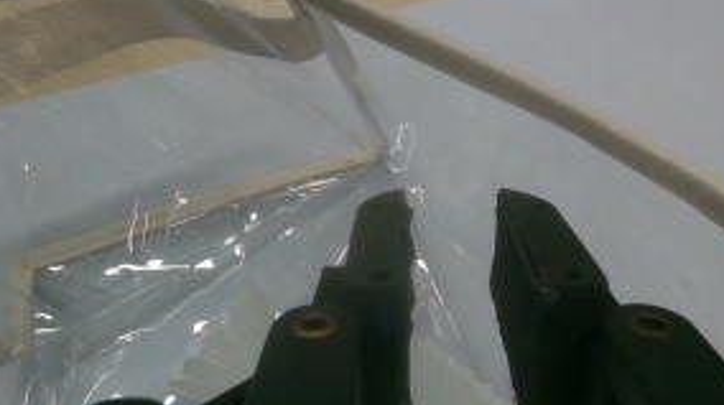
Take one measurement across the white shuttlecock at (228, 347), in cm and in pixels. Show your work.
True span: about 6.0 cm
Opposite edges: (199, 398), (261, 293)
Apparent span = sqrt((261 - 199)^2 + (398 - 293)^2) = 122 px
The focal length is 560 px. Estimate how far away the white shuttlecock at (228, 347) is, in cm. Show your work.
Depth = focal length * true span / apparent span = 560 * 6.0 / 122 = 27.5 cm
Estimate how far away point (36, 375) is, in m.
0.268
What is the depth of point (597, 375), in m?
0.073
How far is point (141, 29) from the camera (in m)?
0.205
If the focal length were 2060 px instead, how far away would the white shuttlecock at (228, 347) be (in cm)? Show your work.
Depth = focal length * true span / apparent span = 2060 * 6.0 / 122 = 101.3 cm
